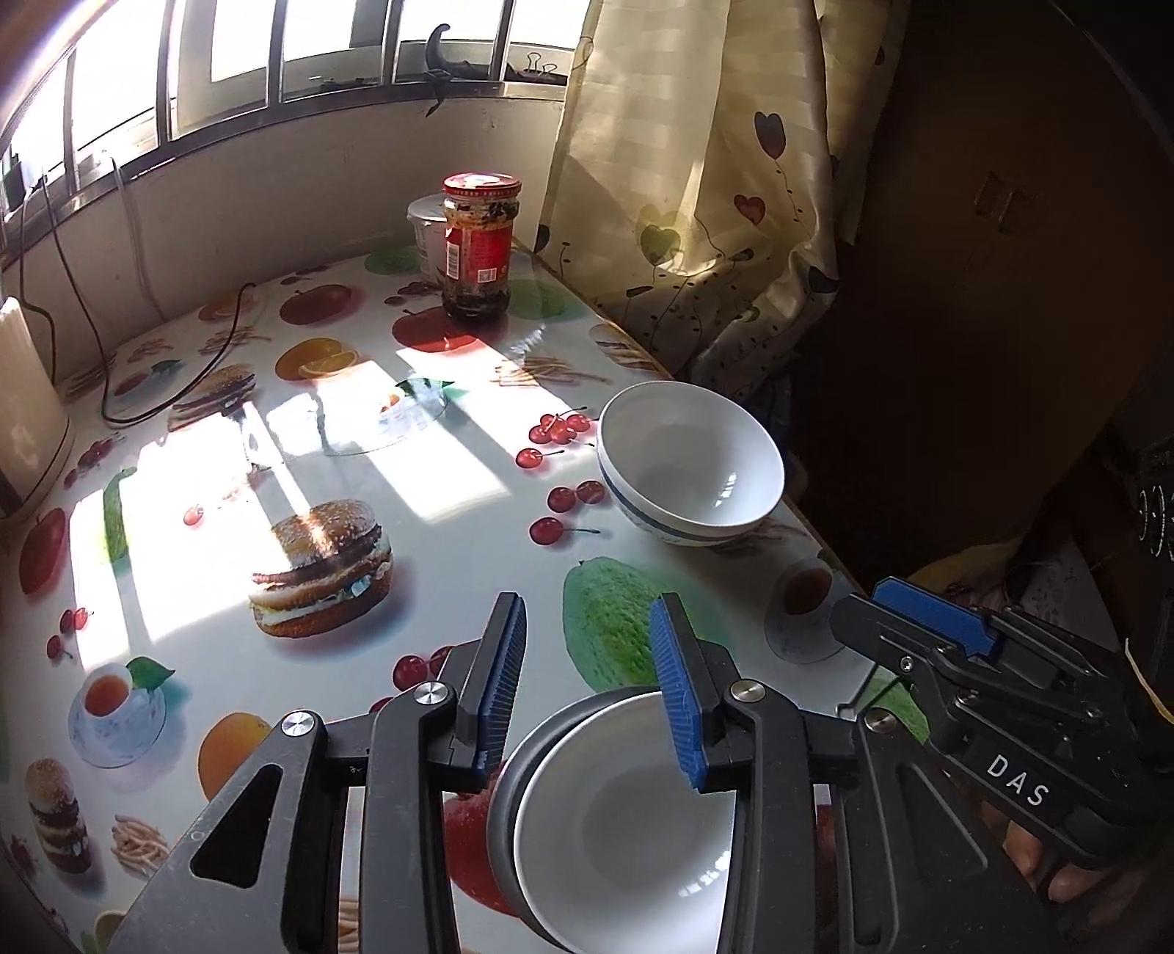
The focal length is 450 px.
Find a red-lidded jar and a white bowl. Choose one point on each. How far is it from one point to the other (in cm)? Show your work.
Red-lidded jar: at (478, 200), depth: about 30.0 cm
White bowl: at (690, 468), depth: about 28.9 cm
Gap in the image plane: about 26.7 cm
Depth gap = 30.0 - 28.9 = 1.1 cm
Total distance = sqrt(gap in the image plane^2 + depth gap^2) = sqrt(26.7^2 + 1.1^2) = 26.7 cm
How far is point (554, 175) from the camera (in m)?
0.46
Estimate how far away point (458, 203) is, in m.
0.30
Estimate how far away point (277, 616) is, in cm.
20.3
